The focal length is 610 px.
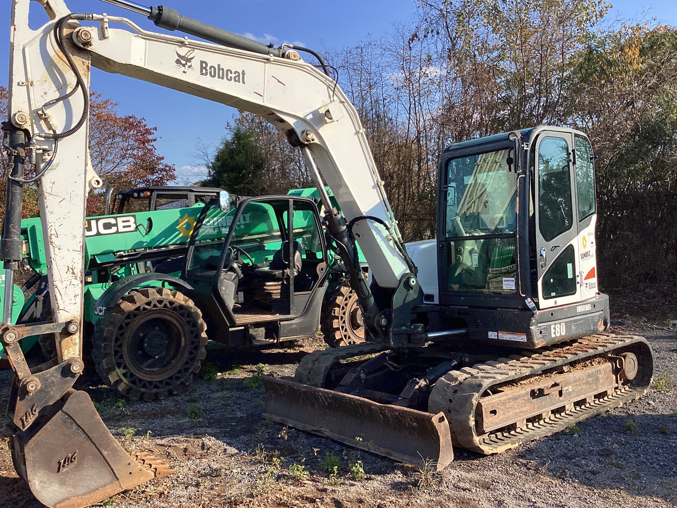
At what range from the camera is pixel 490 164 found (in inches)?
207

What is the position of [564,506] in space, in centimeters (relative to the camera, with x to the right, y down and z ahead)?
(142, 159, 389)

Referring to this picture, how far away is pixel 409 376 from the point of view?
5906 millimetres

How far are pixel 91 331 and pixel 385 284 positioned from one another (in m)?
4.26

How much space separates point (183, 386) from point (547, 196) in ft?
14.3

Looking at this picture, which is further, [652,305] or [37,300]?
[652,305]

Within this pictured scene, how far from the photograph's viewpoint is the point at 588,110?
12.5 metres

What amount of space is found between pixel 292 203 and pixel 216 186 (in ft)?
46.2

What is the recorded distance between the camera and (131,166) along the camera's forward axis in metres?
19.4

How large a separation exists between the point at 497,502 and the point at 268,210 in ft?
17.9

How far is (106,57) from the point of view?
4123mm

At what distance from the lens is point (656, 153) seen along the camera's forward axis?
11679 mm

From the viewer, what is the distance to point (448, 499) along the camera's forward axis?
13.1ft

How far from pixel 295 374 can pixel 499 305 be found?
212cm

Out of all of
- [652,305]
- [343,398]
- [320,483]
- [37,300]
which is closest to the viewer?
[320,483]

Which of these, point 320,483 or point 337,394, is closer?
point 320,483

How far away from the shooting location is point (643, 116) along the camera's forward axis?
39.2 ft

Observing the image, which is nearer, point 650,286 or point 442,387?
point 442,387

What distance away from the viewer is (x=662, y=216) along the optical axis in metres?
11.5

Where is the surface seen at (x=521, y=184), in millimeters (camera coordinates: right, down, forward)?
(1475, -562, 4962)

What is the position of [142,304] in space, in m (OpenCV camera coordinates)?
(-2.15, 0.55, 6.66)

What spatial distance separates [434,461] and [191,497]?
169 centimetres

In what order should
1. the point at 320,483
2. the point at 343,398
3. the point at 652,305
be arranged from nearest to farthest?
the point at 320,483 → the point at 343,398 → the point at 652,305
